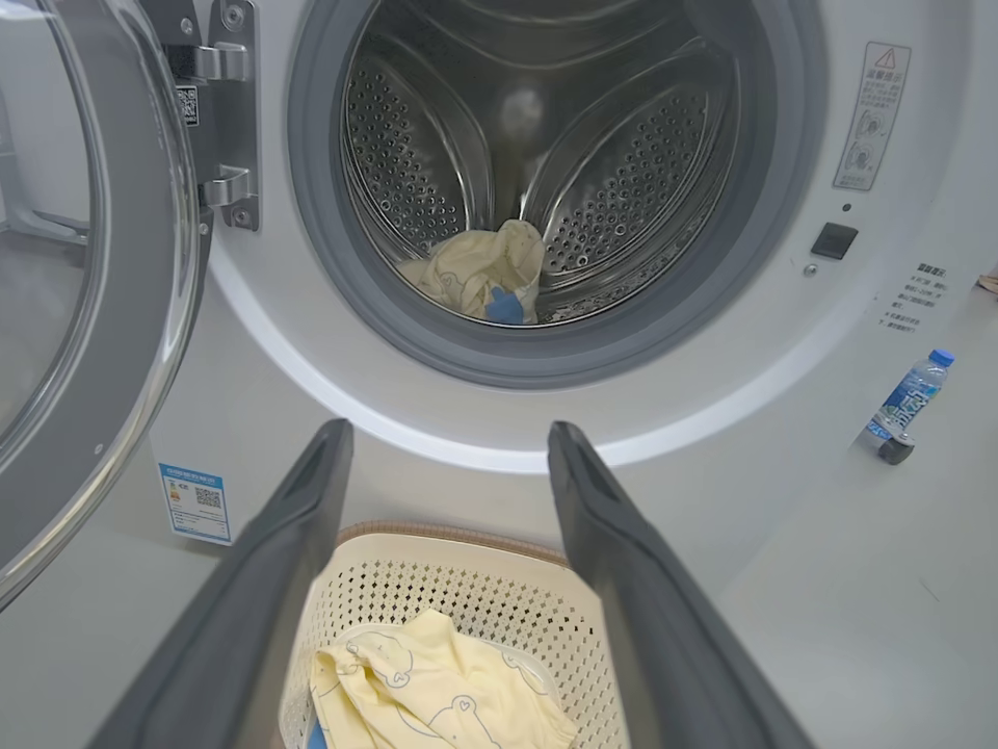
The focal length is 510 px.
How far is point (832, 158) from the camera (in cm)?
30.8
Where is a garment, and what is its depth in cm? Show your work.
Location: (483, 261)
Endpoints: (410, 260), (539, 274)
Size in pixels = √((539 − 410)² + (274 − 260)²) = 130 px
Actual size ≈ 12.8 cm
Depth = focal length × actual size / size in pixels = 510 × 12.8 / 130 = 50.2 cm
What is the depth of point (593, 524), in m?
0.081
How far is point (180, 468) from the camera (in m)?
0.499
